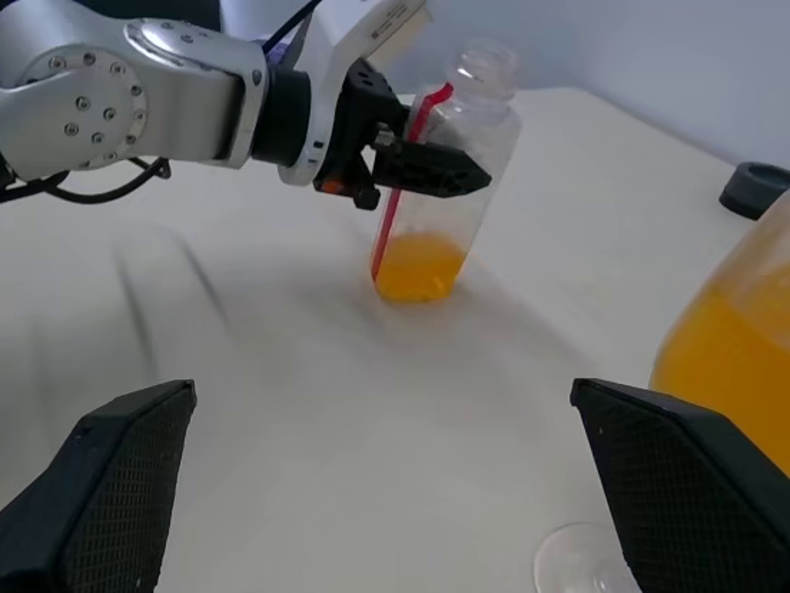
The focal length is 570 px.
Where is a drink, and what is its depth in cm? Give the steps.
Pixel: (422, 261)
Endpoints: (378, 266), (461, 266)
Apparent size = 461 - 378 = 83 px
Physical size: about 5.5 cm
Depth = focal length * physical size / apparent size = 570 * 5.5 / 83 = 37.8 cm
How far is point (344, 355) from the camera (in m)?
0.324
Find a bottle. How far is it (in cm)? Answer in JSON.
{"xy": [428, 232], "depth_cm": 33.6}
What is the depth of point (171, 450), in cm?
9.2
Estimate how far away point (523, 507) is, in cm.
25.9
